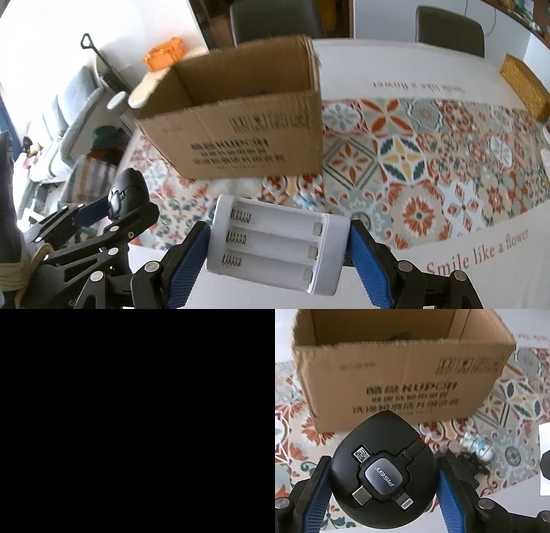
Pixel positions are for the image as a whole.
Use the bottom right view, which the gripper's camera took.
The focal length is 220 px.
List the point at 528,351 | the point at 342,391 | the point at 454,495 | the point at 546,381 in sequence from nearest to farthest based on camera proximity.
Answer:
the point at 454,495, the point at 342,391, the point at 546,381, the point at 528,351

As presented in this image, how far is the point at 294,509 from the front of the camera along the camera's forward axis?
0.073 metres

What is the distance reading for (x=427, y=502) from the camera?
106 mm

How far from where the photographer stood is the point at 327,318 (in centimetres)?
27.8

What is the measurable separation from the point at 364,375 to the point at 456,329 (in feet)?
0.688

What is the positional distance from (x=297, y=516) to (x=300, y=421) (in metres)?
0.255

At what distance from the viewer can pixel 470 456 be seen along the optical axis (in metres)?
0.293

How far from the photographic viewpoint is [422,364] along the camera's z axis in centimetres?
20.9

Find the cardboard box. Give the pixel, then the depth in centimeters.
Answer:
[400,361], 19.9 centimeters

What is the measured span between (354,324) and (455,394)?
0.180 metres

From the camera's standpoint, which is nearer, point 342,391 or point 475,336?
point 342,391

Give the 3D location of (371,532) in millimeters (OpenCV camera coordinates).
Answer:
(-44, 132, 235)

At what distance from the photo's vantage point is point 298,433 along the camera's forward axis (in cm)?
28.1

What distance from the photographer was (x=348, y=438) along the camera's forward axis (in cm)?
10.6

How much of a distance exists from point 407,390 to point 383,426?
0.452 feet

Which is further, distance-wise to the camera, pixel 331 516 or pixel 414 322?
pixel 414 322

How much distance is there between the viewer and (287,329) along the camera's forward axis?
1.295 feet

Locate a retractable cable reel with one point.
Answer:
[384, 474]

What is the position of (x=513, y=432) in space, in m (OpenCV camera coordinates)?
(0.172, 0.022, 0.349)
